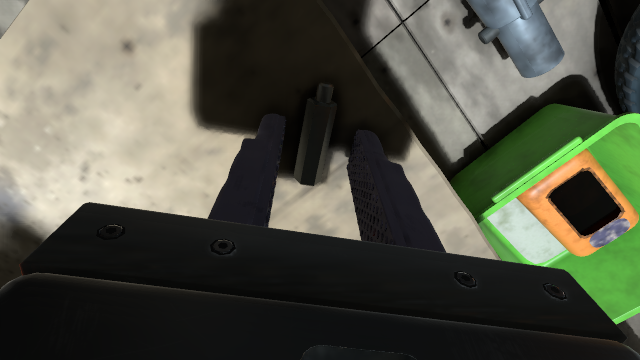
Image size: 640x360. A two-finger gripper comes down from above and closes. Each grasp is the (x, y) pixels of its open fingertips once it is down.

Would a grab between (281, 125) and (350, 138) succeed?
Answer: Yes

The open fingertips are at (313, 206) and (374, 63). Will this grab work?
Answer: No

